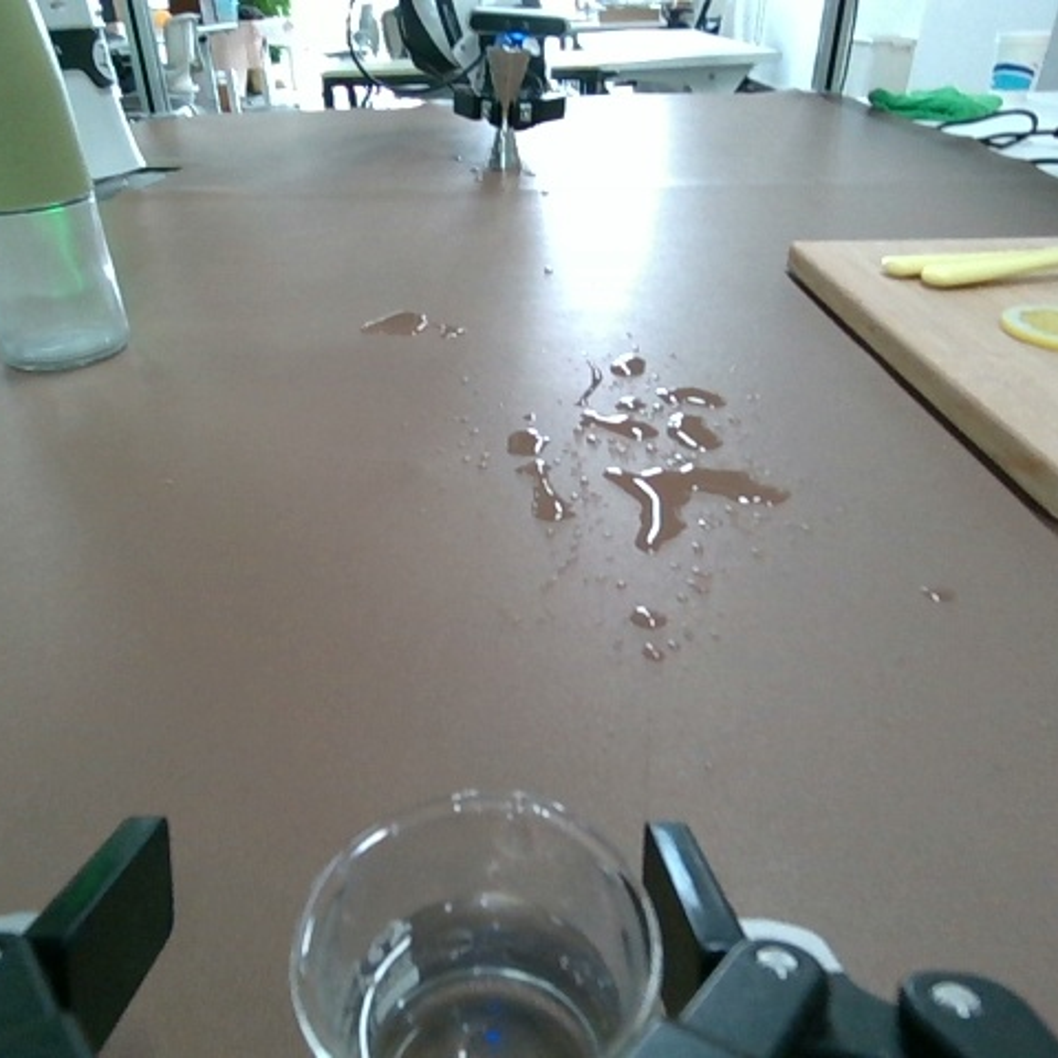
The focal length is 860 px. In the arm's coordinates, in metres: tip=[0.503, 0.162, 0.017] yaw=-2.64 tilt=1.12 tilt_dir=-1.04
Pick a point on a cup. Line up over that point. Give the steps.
Cup: pixel (477, 946)
Where the gripper would land: (414, 843)
Error right in the picture ≈ 0.011 m
Error up in the picture ≈ -0.017 m
Picture right, in the arm's axes = (cos(yaw), sin(yaw)) = (cos(-2.64), sin(-2.64)) = (-0.877, -0.481)
Picture up, in the arm's axes = (-sin(yaw), cos(yaw)) = (0.481, -0.877)
Move = error right × picture right + error up × picture up = 0.011 × (-0.877, -0.481) + (-0.017) × (0.481, -0.877) = (-0.018, 0.010) m
Target = tip + move = (0.503, 0.162) + (-0.018, 0.010) = (0.485, 0.172) m
Distance to move = √((-0.018)² + 0.010²) = 0.021 m
Lined up before moving (within 0.02 m)? 0.021 ≥ 0.02, so no
